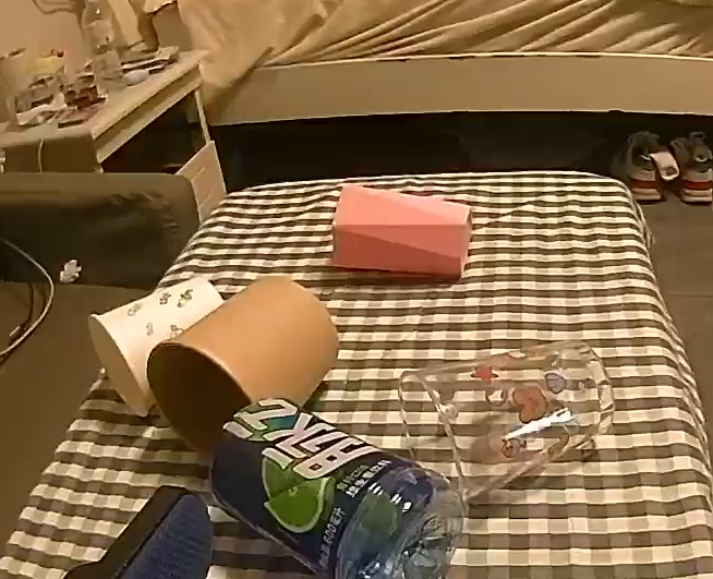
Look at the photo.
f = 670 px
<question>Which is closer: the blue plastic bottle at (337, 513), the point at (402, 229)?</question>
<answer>The blue plastic bottle.</answer>
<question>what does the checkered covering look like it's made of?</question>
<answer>Woven fabric</answer>
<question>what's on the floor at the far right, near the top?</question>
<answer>It's a pair of sneakers.</answer>
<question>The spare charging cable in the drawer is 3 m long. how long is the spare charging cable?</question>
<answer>3 m</answer>
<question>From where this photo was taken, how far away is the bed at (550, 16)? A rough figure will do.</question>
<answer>134 centimeters.</answer>
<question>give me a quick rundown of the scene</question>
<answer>A surface with a checkered cover holds a pink angular object, a white patterned cup, a brown cup, a clear printed cup and a bottle with a dark blue label, all lying on their sides or flat. Behind it are a bed with a tan cover, a cluttered side table and a pair of shoes on the floor.</answer>
